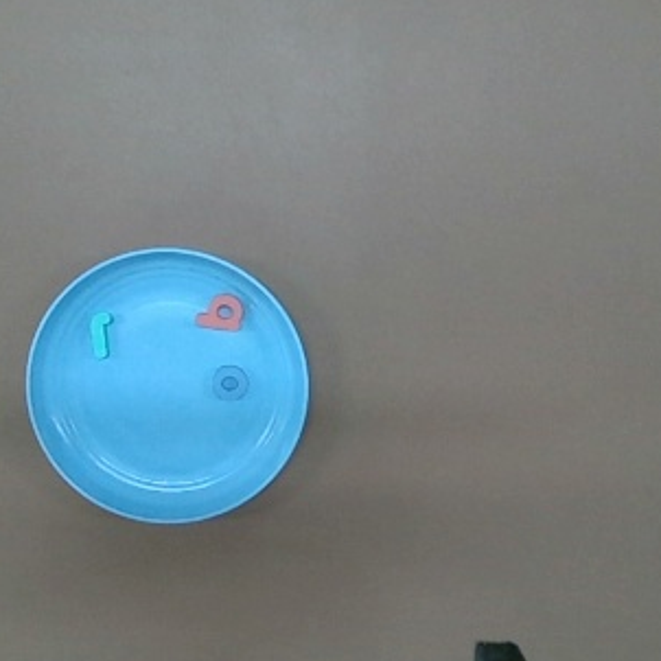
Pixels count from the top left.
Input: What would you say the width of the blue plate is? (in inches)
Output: 7.8 inches
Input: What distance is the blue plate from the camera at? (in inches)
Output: 24.2 inches
